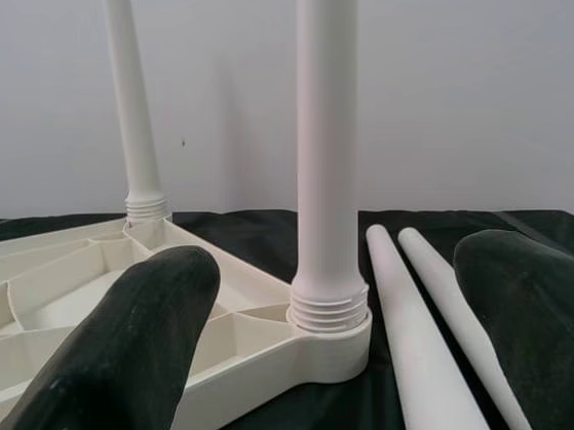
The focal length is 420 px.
Answer this for the image: the spot at pixel x=71, y=288 closer to the camera than the spot at pixel x=528, y=395? Write 1 for yes and 0 for no.
=> 0
Which one's further back, the spot at pixel x=318, y=70 or the spot at pixel x=107, y=232?
=> The spot at pixel x=107, y=232.
Which is closer: the spot at pixel x=302, y=152, the spot at pixel x=166, y=310?
=> The spot at pixel x=166, y=310.
Please report the distance between the lens and the spot at pixel x=279, y=350. A rough figure will do.
=> About 230 millimeters.
